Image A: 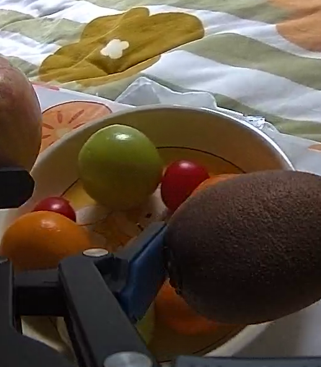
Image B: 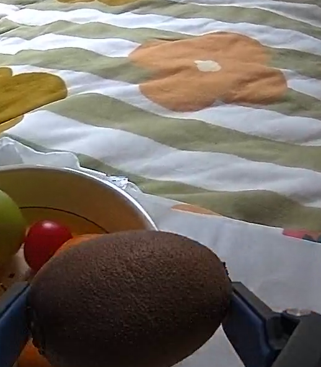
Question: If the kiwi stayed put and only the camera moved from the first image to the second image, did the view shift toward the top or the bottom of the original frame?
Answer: the top

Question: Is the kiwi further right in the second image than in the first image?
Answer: no

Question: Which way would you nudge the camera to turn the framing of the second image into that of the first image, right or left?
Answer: left

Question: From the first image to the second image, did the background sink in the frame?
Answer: yes

